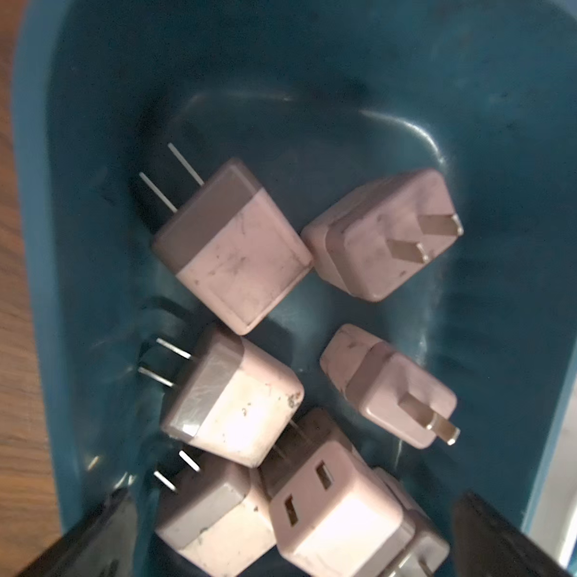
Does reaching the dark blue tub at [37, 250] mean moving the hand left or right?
left
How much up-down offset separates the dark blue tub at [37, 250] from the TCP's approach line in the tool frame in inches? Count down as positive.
-2.7
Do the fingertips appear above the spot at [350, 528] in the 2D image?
yes
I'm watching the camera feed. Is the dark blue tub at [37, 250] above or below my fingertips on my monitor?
above
